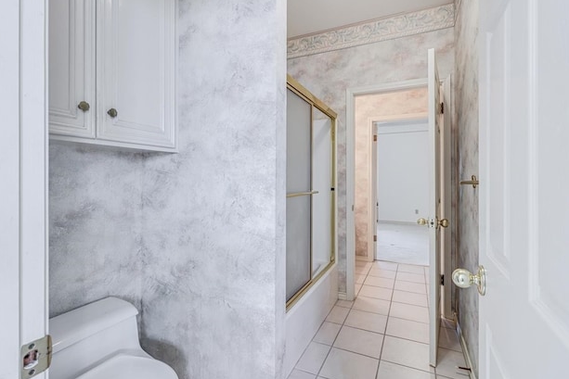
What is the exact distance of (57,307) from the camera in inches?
47.5

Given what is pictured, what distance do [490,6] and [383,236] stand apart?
5694 mm

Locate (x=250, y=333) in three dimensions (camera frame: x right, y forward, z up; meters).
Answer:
(-0.15, 1.24, -0.64)

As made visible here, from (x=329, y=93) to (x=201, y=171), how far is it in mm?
2138

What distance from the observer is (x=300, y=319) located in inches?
76.6

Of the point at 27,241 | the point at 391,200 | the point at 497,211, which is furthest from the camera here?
the point at 391,200

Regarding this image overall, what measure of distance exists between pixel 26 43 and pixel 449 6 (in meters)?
3.14

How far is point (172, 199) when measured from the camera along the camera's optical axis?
143cm

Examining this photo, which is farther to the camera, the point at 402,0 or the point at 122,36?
the point at 402,0

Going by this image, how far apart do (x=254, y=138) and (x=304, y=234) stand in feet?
3.74

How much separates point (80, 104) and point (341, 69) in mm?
2569

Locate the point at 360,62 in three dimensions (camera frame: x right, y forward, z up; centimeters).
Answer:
(79, 287, 132)

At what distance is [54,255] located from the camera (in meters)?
1.18

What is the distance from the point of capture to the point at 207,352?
134cm

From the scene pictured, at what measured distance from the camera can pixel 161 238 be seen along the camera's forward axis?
147 cm

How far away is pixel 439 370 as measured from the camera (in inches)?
72.4

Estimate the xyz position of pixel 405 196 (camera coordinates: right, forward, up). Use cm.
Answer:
(324, 744, -20)

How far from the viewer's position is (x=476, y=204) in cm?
168

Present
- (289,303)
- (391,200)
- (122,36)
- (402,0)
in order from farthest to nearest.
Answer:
1. (391,200)
2. (402,0)
3. (289,303)
4. (122,36)

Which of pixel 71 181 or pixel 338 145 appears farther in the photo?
pixel 338 145

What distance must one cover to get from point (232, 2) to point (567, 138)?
4.41 feet

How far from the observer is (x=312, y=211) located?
2.31 meters

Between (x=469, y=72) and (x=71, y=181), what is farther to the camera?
(x=469, y=72)
